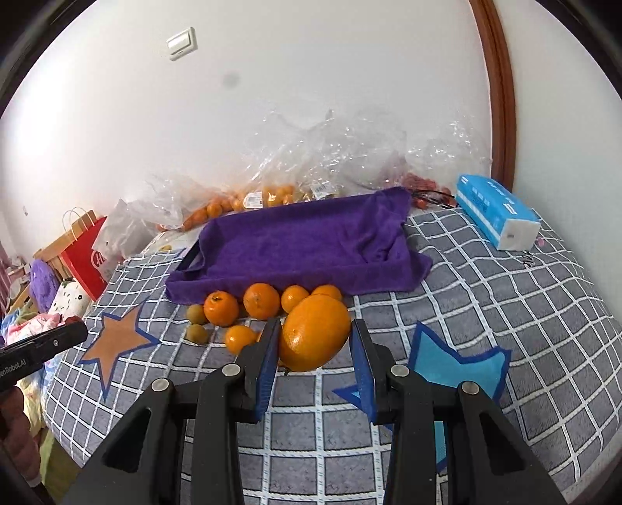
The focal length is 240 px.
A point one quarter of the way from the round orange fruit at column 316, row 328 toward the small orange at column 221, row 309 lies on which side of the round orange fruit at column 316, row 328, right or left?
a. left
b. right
a
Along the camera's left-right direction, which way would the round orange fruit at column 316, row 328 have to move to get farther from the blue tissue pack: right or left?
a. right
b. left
b
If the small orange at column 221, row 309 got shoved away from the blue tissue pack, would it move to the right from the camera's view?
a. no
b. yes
a
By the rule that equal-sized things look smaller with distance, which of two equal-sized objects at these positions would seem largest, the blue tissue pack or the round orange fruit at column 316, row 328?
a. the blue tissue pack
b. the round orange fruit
b
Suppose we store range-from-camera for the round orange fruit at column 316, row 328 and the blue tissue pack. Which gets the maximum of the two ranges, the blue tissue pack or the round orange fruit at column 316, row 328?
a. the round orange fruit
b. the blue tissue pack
b
